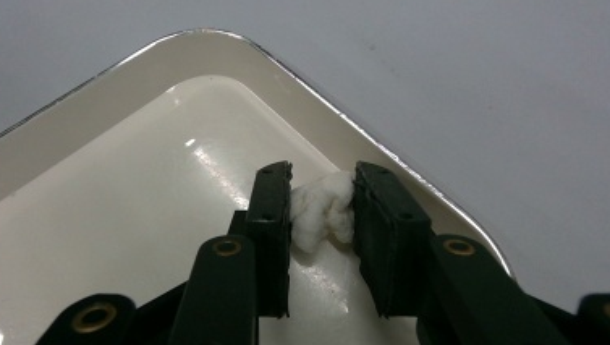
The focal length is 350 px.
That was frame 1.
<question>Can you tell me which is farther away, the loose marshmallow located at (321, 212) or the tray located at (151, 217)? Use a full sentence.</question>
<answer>For the loose marshmallow located at (321, 212) versus the tray located at (151, 217), the deeper object is the tray.</answer>
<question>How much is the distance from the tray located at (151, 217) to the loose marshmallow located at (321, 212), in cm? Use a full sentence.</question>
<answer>The distance of the tray located at (151, 217) from the loose marshmallow located at (321, 212) is about 6.2 cm.</answer>
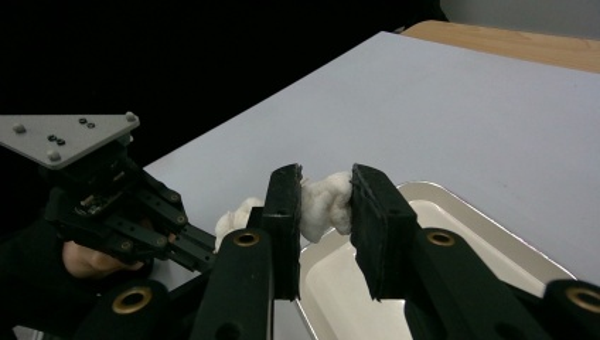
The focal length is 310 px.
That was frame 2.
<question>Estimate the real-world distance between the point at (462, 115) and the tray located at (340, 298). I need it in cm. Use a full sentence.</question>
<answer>The 3D distance between the point at (462, 115) and the tray located at (340, 298) comes to 24.0 cm.</answer>
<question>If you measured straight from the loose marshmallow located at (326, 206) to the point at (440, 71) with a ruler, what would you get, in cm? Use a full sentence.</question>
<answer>The Euclidean distance from the loose marshmallow located at (326, 206) to the point at (440, 71) measures 40.3 cm.</answer>
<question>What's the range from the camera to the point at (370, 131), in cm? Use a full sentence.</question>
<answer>The distance from the camera to the point at (370, 131) is 37.6 cm.</answer>
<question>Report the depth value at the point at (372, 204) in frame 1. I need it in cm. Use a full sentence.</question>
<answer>The distance from the camera to the point at (372, 204) in frame 1 is 8.0 cm.</answer>
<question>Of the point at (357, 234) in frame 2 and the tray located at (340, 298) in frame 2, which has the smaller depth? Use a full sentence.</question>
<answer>For the point at (357, 234) in frame 2 versus the tray located at (340, 298) in frame 2, closer to the camera is the point at (357, 234) in frame 2.</answer>
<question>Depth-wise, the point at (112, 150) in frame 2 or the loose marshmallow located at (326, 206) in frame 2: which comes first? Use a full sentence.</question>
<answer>Of the loose marshmallow located at (326, 206) in frame 2 and the point at (112, 150) in frame 2, the one nearer the lens is the loose marshmallow located at (326, 206) in frame 2.</answer>
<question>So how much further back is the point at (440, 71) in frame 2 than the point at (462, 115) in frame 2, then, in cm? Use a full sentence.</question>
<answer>The depth gap between the point at (462, 115) in frame 2 and the farther point at (440, 71) in frame 2 is 7.7 cm.</answer>
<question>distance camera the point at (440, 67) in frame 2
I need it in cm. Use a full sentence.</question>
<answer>From where the picture was taken, the point at (440, 67) in frame 2 is about 42.4 cm away.</answer>
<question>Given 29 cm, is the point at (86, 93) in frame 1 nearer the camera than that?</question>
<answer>Yes</answer>
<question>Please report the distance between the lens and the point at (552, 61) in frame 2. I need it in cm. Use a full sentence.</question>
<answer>Looking through the camera, the point at (552, 61) in frame 2 is about 37.2 cm away.</answer>
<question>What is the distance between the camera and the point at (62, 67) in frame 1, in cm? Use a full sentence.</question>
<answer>The point at (62, 67) in frame 1 is at a depth of 15.2 cm.</answer>
